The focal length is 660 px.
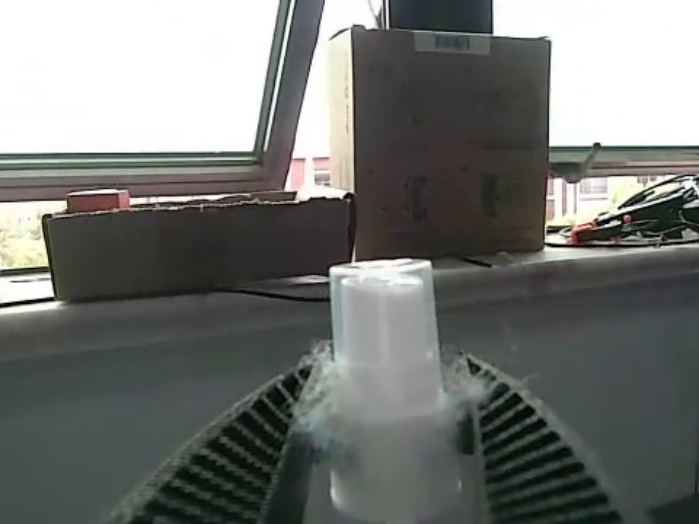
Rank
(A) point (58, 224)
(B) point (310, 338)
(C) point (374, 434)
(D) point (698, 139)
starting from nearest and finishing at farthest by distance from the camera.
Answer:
(C) point (374, 434) < (A) point (58, 224) < (B) point (310, 338) < (D) point (698, 139)

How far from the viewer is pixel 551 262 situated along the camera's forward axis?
0.536 meters

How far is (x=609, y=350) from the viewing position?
1.963 feet

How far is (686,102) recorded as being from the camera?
1.202 meters

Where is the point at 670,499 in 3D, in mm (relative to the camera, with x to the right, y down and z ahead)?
(325, 241, 656)

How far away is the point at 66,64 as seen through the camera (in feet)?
2.485

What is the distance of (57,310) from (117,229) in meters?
0.059

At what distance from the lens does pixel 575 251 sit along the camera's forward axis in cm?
58.6

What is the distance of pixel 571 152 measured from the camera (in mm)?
1142

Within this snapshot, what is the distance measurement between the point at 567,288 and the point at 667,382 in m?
0.181

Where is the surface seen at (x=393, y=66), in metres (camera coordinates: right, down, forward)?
(0.035, -0.153, 0.517)

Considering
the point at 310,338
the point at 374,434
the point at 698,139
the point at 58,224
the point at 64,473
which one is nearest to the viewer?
the point at 374,434

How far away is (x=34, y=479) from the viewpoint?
0.414 metres

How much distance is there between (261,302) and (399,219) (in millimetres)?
158

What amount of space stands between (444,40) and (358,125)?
10.0 centimetres

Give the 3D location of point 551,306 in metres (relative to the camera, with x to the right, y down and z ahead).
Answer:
(0.175, 0.038, 0.565)

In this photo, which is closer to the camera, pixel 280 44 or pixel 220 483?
pixel 220 483

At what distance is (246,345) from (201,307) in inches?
2.09

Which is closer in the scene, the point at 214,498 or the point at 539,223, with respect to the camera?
the point at 214,498

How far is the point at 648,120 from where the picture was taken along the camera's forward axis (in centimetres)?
118.9

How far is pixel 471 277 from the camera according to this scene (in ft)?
1.652

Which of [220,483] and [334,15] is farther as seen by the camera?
[334,15]

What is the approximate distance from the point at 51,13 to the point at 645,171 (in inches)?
39.70
